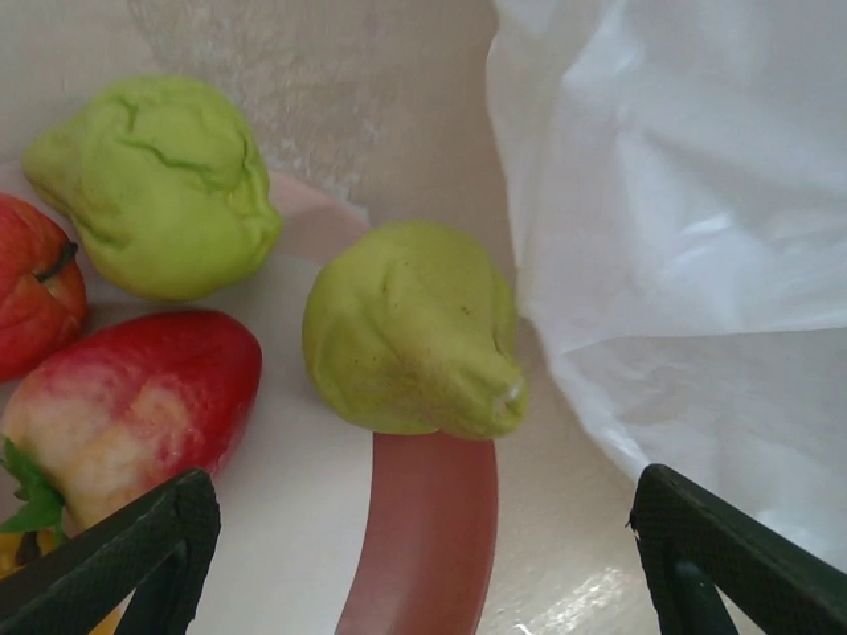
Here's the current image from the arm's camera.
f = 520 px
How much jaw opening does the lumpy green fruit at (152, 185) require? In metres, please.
0.060 metres
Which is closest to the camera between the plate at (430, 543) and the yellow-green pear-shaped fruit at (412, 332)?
The yellow-green pear-shaped fruit
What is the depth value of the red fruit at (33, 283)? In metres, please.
0.146 metres
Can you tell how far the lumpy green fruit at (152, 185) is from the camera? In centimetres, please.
13.8 centimetres
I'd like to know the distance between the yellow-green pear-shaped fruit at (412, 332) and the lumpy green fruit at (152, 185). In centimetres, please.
8.0 centimetres
